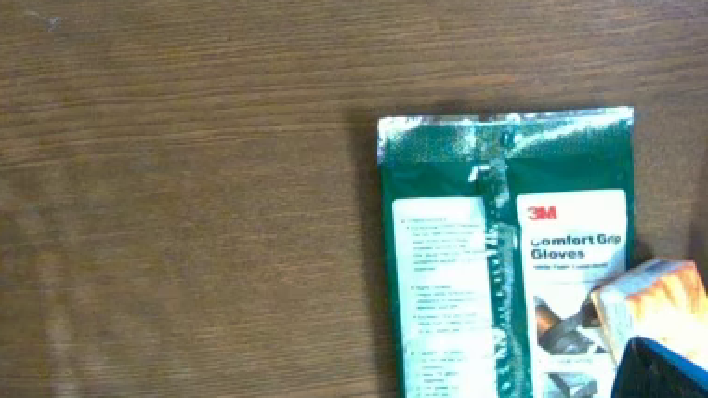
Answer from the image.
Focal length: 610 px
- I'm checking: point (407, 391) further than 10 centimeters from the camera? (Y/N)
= Y
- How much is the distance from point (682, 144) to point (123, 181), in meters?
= 0.321
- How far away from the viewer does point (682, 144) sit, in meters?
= 0.368
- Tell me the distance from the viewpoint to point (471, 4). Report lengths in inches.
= 14.1
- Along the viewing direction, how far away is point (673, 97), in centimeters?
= 36.9
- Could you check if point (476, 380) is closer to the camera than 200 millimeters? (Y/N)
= N
